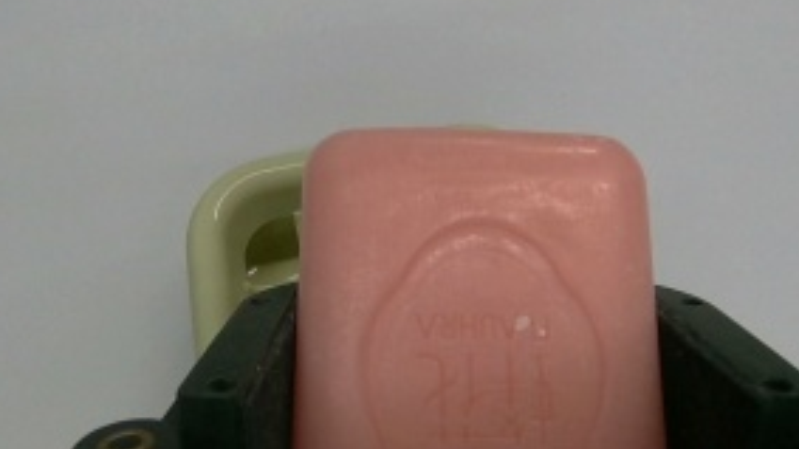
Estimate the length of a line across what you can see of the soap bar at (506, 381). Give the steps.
True size ≈ 4.8 cm
Endpoints: (297, 381), (656, 381)
Size in pixels = 656 - 297 = 359 px
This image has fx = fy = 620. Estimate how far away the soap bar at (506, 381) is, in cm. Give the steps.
Distance from the camera = focal length · true size / size in pixels = 620 · 4.8 / 359 = 8.3 cm
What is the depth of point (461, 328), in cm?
8.0
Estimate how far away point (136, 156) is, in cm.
17.9
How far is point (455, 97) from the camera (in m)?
0.188
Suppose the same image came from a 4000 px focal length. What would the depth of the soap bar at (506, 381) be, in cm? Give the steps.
Distance from the camera = focal length · true size / size in pixels = 4000 · 4.8 / 359 = 53.5 cm
